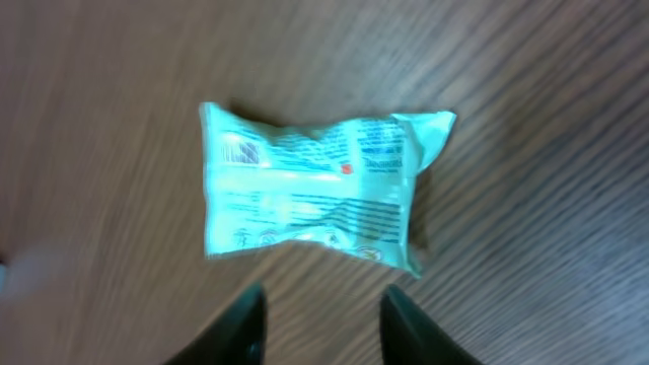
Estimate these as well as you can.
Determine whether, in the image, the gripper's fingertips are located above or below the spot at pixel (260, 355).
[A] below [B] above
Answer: B
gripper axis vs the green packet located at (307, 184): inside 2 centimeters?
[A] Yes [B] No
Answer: A
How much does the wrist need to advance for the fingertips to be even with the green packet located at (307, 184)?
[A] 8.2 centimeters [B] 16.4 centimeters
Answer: A
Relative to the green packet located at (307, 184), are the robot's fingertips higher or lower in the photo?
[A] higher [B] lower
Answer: B
